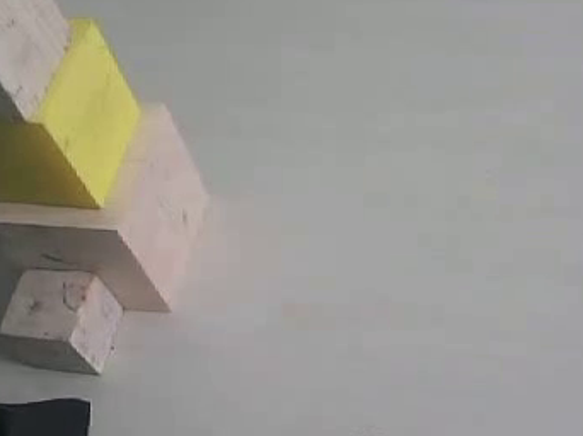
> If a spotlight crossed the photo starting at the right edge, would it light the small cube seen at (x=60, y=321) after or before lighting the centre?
after
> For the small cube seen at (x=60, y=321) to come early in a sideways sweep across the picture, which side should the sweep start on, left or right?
left
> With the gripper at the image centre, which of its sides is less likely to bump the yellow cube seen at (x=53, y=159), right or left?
right
